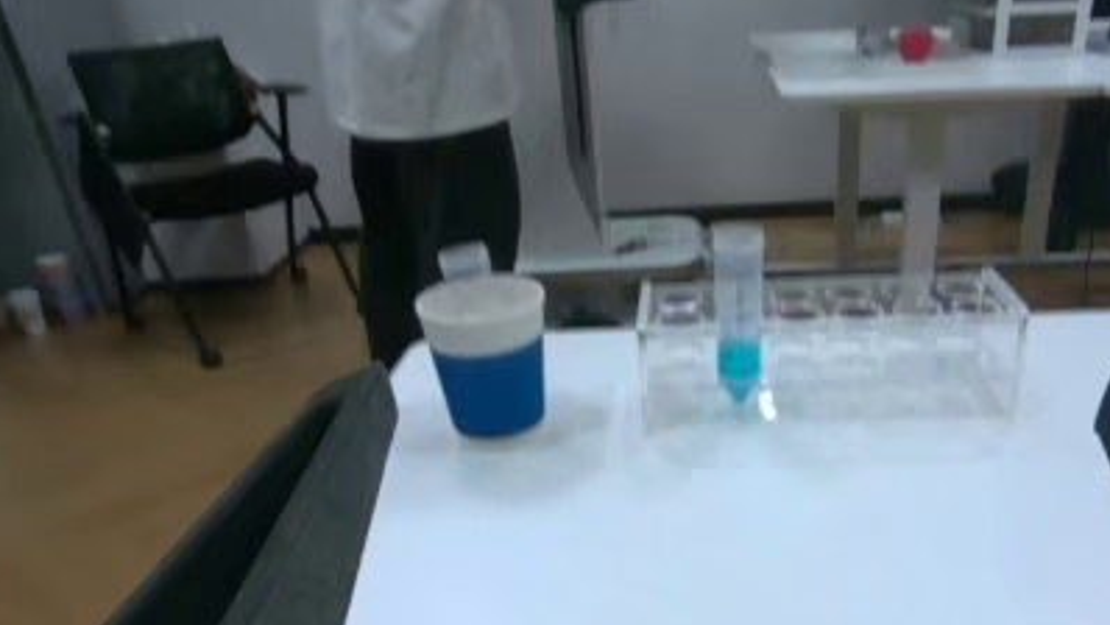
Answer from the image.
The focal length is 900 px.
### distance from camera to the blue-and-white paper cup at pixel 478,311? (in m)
0.564

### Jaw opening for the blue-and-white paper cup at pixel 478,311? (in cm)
6.4

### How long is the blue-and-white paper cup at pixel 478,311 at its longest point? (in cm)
10.0

